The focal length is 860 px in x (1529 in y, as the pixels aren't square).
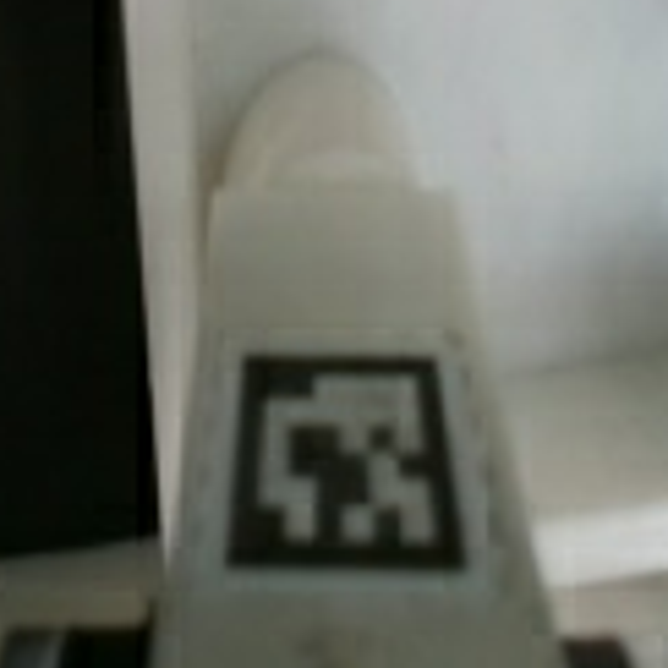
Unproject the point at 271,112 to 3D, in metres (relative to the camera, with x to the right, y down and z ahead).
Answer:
(-0.010, -0.019, 0.131)

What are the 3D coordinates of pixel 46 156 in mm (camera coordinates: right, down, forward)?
(-45, -16, 133)

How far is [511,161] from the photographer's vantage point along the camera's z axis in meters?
0.14

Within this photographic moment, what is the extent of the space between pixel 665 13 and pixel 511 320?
0.04 meters

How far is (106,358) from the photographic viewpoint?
143mm

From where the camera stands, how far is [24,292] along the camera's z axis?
0.455 ft

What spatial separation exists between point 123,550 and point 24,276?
1.29 inches

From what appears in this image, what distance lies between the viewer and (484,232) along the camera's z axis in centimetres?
14.6

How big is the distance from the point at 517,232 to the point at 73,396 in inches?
3.00

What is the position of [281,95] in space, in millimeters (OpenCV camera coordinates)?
(-8, -21, 131)

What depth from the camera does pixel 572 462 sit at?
14.1 centimetres

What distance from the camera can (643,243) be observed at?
0.15 metres

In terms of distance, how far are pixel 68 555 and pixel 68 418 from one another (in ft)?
0.05

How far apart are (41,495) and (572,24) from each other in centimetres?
9.9

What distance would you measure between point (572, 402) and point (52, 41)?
0.09 meters

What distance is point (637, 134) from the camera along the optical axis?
144 millimetres

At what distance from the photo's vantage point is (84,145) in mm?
134

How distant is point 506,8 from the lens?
13.6 centimetres
